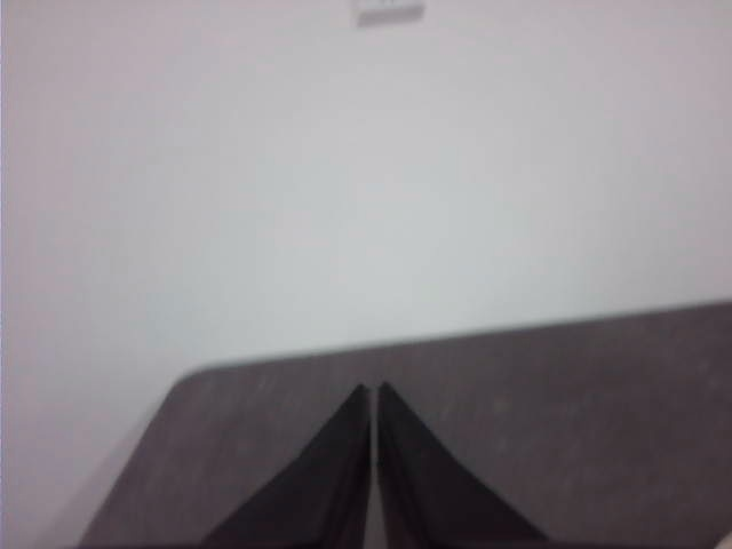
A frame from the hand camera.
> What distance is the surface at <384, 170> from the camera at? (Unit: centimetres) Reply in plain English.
I'd estimate 69.4 centimetres.
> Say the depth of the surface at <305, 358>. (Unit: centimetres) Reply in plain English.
I'd say 77.8 centimetres.
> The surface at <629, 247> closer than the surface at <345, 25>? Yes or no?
no
